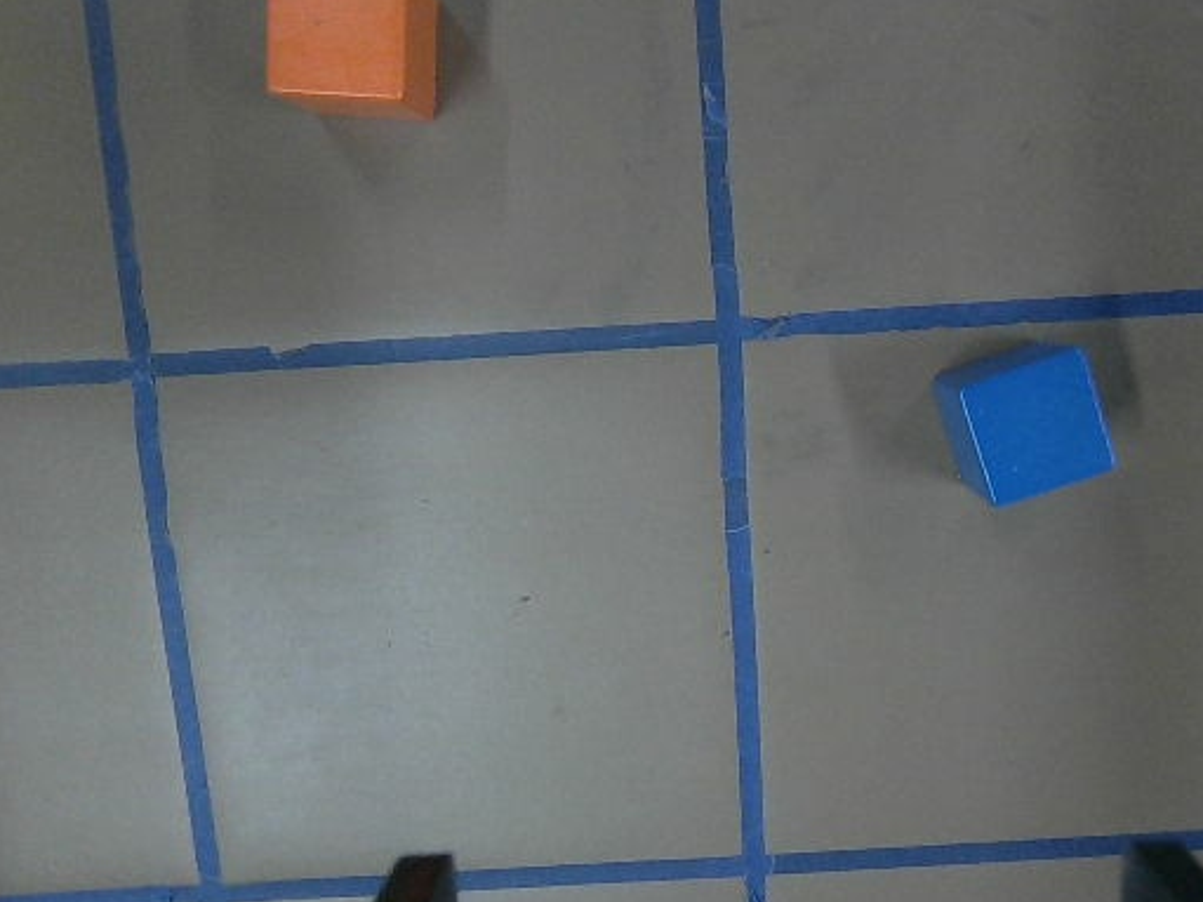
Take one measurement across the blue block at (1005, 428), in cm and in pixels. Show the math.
Real span ≈ 5.7 cm
Edges: (953, 445), (1099, 399)
Apparent span = √((1099 - 953)² + (445 - 399)²) = 153 px
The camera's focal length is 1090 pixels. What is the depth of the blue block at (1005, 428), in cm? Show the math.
Distance from the camera = focal length × real span / apparent span = 1090 × 5.7 / 153 = 40.6 cm
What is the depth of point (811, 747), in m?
0.483
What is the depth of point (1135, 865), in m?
0.140
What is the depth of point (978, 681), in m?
0.479
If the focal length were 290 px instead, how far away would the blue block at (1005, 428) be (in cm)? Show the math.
Distance from the camera = focal length × real span / apparent span = 290 × 5.7 / 153 = 10.8 cm
